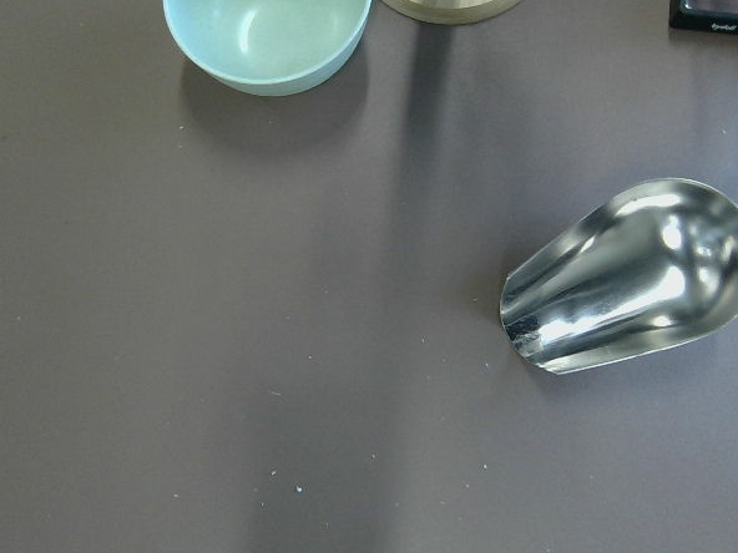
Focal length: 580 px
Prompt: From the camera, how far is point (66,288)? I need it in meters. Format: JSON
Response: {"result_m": 0.399}

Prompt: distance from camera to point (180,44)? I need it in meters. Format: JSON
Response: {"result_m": 0.362}

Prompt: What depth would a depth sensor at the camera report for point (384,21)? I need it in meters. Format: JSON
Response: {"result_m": 0.412}

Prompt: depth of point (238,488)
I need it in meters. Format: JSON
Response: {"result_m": 0.367}

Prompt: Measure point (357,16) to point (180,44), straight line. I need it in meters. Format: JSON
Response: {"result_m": 0.116}

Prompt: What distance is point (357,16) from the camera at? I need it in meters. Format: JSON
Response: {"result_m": 0.388}

